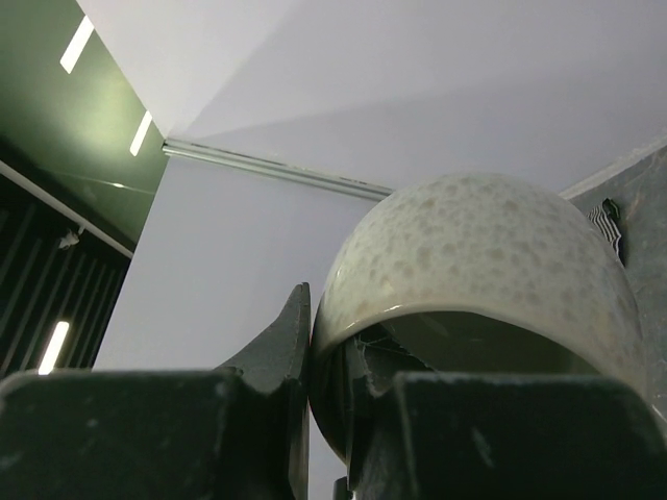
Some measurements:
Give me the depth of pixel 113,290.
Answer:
roughly 289.3 centimeters
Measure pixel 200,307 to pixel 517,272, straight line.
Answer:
roughly 94.1 centimeters
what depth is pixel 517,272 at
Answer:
roughly 8.9 centimeters
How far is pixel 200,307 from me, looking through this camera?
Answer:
roughly 95.2 centimeters
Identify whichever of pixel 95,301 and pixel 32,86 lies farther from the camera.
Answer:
pixel 95,301
